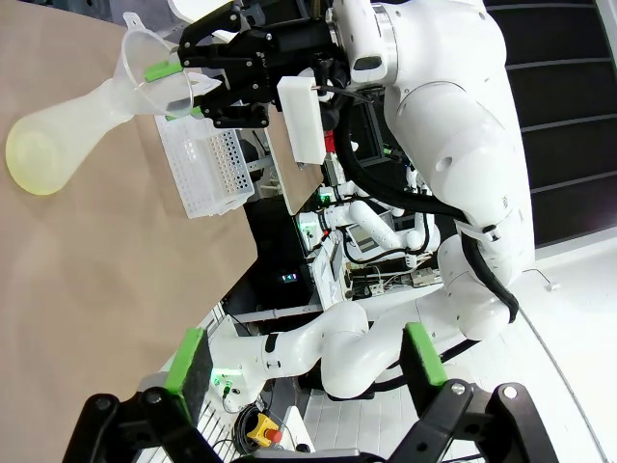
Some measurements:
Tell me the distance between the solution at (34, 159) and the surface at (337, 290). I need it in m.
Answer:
2.011
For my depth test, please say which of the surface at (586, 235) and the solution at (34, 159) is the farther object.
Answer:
surface at (586, 235)
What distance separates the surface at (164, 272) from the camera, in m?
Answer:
0.546
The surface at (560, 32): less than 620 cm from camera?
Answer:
Yes
